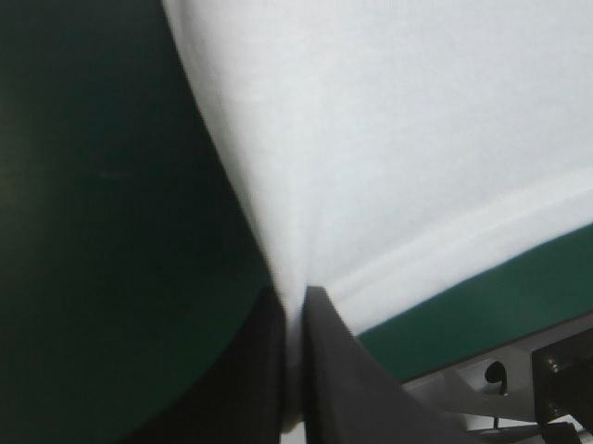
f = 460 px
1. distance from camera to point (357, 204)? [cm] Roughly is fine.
17 cm
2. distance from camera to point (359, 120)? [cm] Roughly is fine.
16 cm
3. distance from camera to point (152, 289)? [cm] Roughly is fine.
17 cm
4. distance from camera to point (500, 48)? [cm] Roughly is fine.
17 cm
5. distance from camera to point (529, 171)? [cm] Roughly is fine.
19 cm
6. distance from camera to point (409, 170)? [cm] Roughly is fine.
17 cm
